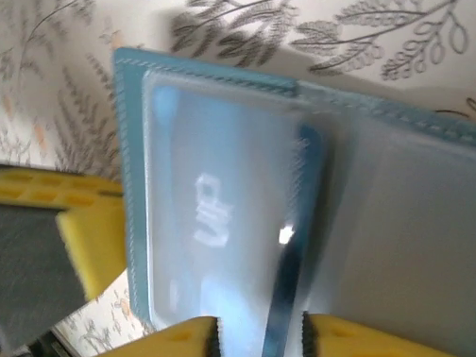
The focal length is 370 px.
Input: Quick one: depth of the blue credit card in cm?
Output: Estimated at 10.2 centimeters.
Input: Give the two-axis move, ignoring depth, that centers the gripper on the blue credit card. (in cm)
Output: Needs 1.2 centimeters left and 1.6 centimeters up to point at the blue credit card.
